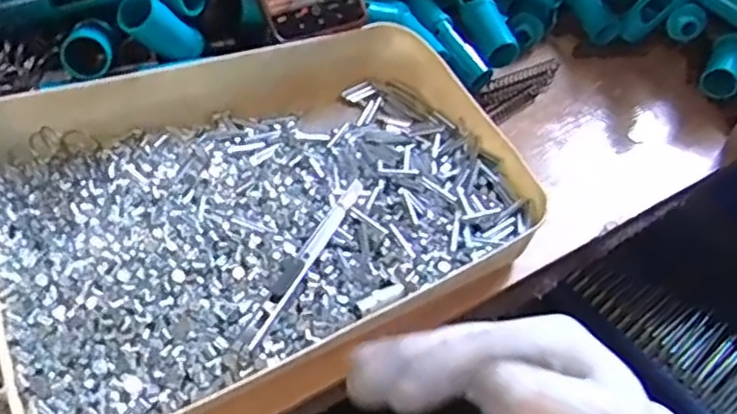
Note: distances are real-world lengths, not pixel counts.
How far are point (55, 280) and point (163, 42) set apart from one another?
0.185 m

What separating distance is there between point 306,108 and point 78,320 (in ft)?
0.792

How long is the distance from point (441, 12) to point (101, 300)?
37.2 centimetres

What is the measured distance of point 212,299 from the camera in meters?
0.376

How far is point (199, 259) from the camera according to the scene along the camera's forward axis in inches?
15.47

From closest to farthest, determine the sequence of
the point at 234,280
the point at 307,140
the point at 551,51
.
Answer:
the point at 234,280, the point at 307,140, the point at 551,51

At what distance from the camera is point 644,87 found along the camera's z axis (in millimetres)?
606

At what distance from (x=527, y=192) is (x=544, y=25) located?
230 millimetres

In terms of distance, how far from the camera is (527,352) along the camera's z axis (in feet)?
0.957

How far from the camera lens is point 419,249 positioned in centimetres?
42.0

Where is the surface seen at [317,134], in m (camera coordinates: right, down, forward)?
(-0.038, -0.054, 0.509)

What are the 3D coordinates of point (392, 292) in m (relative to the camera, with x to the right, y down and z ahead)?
(0.014, 0.050, 0.394)

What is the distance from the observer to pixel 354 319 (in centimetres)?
37.9

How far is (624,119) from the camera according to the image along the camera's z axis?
58.6 cm

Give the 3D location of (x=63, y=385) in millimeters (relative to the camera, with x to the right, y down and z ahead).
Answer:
(-148, 87, 336)

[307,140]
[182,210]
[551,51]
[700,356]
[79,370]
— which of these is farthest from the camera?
[700,356]

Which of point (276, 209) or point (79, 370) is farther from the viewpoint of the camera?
point (276, 209)

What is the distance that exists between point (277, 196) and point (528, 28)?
1.021 ft

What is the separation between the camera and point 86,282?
1.218 ft

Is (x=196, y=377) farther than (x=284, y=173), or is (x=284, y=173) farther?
(x=284, y=173)

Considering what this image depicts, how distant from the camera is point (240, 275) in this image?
38.9 cm

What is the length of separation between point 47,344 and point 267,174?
0.171 m

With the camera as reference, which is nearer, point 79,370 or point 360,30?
point 79,370
